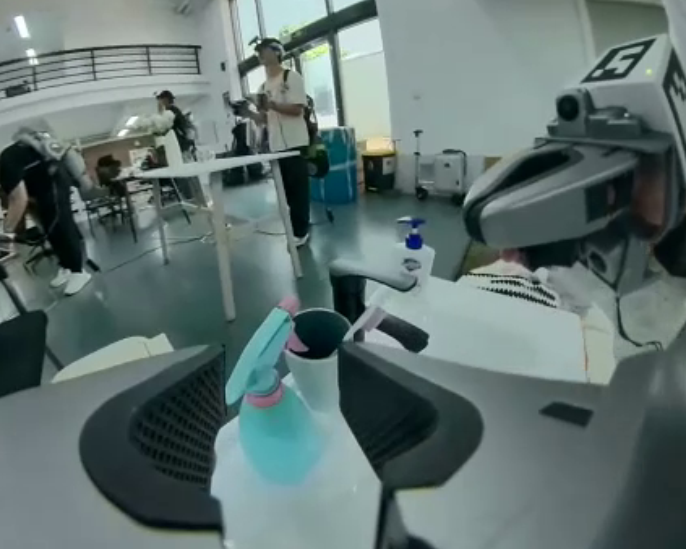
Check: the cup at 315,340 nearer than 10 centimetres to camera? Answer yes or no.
no
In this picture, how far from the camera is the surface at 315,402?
roughly 30.1 centimetres
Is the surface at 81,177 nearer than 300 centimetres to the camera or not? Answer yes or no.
yes
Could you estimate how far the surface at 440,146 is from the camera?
roughly 266.6 centimetres
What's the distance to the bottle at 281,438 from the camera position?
roughly 21.4 centimetres
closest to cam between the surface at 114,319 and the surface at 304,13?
the surface at 114,319
